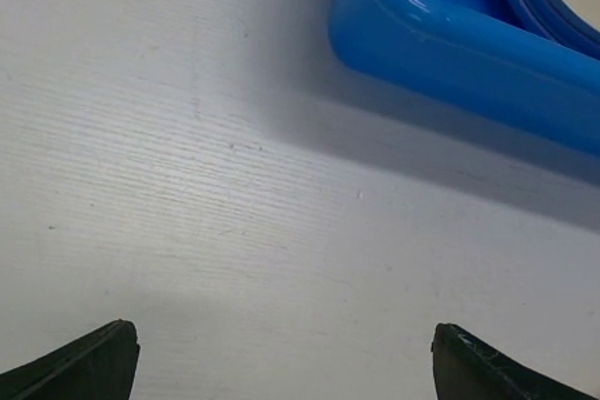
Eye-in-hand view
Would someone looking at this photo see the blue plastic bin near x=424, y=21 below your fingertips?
no
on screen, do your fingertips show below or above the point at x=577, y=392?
above
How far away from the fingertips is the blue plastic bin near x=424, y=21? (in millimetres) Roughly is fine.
171 mm
